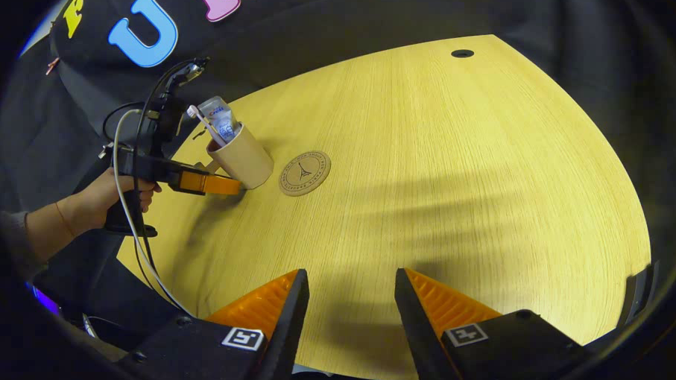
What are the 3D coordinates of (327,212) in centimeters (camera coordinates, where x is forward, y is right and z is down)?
(28.4, -1.2, 3.1)

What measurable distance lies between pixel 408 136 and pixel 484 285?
228mm

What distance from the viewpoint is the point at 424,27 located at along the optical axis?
441mm

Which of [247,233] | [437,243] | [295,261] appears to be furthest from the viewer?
[247,233]

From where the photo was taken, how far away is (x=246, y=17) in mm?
445

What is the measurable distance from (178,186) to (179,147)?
816 millimetres

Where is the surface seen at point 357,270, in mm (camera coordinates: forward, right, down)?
(222, 18, 89)

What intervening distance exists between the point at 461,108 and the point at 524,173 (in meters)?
0.152

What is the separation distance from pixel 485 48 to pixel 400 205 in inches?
18.33

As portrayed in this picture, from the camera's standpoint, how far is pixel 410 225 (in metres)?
0.227

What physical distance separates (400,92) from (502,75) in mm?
196

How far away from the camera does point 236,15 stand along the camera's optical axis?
0.433m

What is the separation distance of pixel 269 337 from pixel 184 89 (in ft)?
3.113

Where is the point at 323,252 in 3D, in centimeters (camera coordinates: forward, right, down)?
(25.0, -1.5, 7.7)

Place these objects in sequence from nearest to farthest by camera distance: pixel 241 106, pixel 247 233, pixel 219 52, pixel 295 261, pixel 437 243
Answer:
pixel 437 243, pixel 295 261, pixel 247 233, pixel 219 52, pixel 241 106

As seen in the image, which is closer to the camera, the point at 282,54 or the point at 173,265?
the point at 173,265

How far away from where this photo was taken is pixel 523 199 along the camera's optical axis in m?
0.182

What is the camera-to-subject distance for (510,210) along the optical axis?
0.184 metres

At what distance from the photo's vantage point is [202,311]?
0.260m

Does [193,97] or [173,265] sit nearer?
[173,265]

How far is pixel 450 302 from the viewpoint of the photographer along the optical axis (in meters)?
0.101

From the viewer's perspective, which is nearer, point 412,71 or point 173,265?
point 173,265

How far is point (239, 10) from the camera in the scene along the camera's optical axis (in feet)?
1.372
